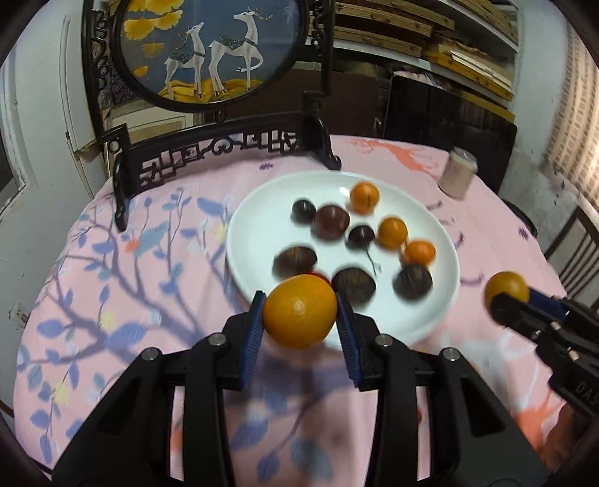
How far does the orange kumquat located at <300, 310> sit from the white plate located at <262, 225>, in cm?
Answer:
roughly 17.6 cm
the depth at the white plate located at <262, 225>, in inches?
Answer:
roughly 10.4 in
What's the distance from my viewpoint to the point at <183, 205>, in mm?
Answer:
roughly 298 mm
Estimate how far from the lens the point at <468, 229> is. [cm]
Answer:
roughly 30.7 cm
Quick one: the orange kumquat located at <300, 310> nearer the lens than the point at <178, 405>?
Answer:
yes
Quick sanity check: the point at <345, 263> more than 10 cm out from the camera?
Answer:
yes
